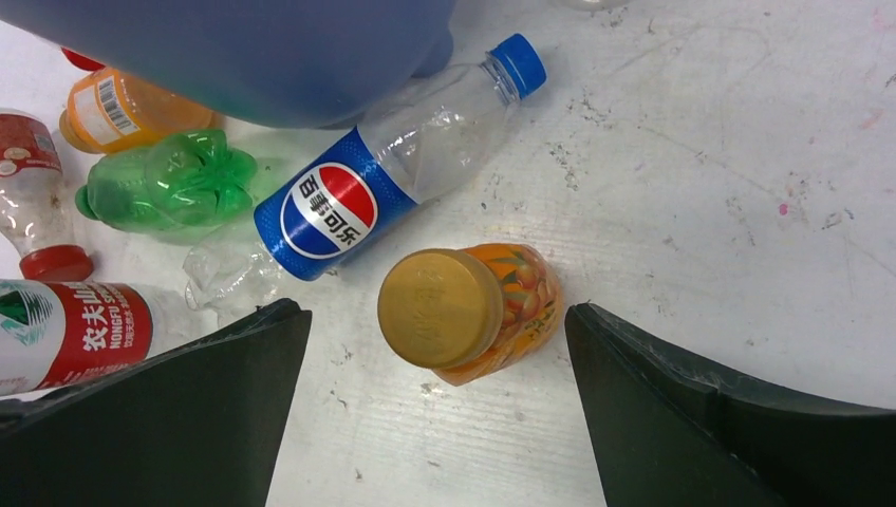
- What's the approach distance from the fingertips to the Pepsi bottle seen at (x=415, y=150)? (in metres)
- 0.110 metres
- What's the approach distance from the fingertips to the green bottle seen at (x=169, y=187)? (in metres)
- 0.119 metres
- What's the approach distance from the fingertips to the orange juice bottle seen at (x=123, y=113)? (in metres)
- 0.172 metres
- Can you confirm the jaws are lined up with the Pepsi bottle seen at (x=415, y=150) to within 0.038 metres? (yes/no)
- yes
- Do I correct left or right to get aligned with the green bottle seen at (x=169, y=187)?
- left
